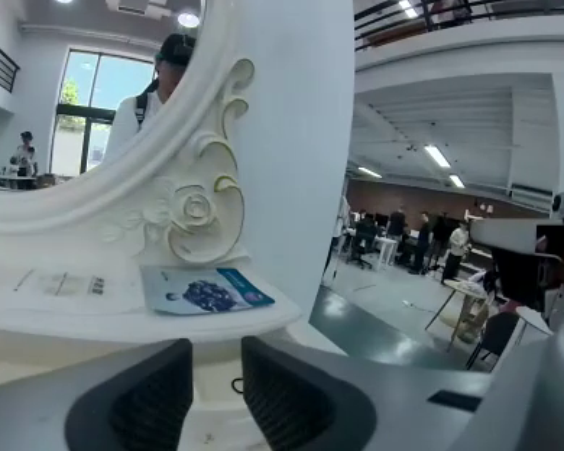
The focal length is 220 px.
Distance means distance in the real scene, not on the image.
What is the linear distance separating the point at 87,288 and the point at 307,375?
0.233 meters

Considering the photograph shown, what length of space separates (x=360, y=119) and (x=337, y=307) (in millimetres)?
2902

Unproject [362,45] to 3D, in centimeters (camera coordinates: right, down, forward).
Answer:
(126.0, -240.8, 259.1)

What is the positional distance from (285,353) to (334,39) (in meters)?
0.656

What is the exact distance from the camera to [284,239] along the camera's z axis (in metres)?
0.468

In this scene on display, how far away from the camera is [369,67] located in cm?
236.1

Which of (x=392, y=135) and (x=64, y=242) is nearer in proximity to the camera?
(x=64, y=242)

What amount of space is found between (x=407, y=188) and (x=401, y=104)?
8.907 feet

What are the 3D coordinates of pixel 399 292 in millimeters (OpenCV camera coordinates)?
(2126, 1153, 3827)

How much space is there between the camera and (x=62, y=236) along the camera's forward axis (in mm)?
171

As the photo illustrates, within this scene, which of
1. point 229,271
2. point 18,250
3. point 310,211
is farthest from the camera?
point 310,211

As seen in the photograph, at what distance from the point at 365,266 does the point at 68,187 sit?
5150 mm

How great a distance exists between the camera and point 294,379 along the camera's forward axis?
0.070 meters

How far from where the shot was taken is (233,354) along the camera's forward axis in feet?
0.820

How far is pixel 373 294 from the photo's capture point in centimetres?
347.8

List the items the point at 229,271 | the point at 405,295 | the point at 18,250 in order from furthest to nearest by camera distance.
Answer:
the point at 405,295 → the point at 229,271 → the point at 18,250

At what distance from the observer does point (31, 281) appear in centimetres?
12.6

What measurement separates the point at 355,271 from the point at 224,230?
4477 millimetres

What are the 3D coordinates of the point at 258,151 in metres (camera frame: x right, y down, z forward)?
(-0.039, -0.134, 0.382)

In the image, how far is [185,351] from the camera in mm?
81

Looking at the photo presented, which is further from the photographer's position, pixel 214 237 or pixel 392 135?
pixel 392 135

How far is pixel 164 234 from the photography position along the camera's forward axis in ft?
0.844

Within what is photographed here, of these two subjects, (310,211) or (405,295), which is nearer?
(310,211)
